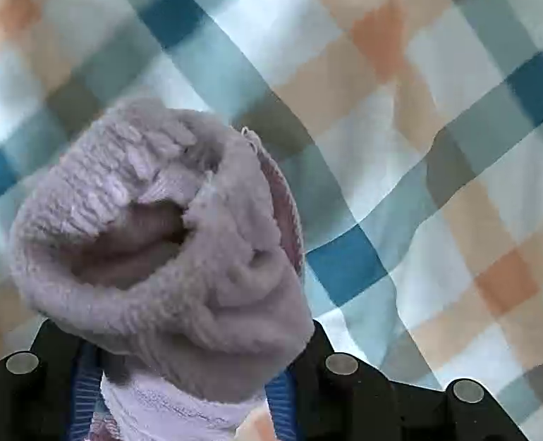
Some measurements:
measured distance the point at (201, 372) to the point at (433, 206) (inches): 6.1
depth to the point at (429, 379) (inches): 8.2
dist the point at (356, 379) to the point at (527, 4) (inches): 8.2
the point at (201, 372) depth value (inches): 3.0
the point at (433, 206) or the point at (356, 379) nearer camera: point at (356, 379)
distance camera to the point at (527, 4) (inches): 7.0
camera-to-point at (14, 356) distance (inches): 2.9
